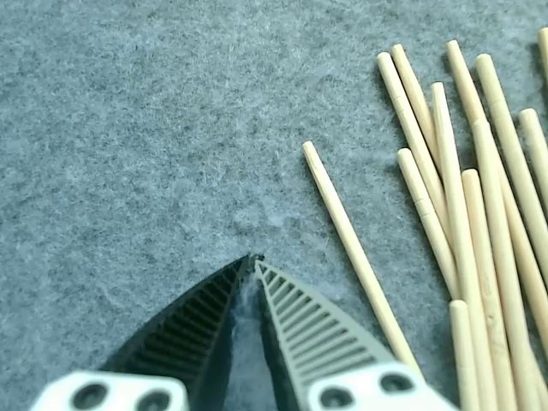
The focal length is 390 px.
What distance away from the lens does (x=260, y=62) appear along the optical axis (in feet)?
0.527

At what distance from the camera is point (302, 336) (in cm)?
9.2

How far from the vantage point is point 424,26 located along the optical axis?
0.158 meters

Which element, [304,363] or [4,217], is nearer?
[304,363]

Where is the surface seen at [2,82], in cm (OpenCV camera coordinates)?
(-11.9, -5.4, 16.9)

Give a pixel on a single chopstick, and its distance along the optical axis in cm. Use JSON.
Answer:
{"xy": [356, 256], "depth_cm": 13.9}

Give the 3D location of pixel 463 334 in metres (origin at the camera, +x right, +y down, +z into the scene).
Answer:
(0.060, 0.041, 0.123)

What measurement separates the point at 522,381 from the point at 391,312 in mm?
43

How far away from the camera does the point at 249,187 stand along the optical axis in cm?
15.0

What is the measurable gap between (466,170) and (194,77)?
11.2 centimetres

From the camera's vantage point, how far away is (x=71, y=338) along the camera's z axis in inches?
5.67

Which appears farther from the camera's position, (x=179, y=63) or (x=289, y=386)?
(x=179, y=63)

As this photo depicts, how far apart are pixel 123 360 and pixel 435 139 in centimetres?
12.5

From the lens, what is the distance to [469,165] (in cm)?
14.5

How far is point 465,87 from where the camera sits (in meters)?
0.148

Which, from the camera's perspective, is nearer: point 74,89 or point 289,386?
point 289,386

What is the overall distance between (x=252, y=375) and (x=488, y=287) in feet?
0.280

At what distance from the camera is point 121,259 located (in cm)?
14.9
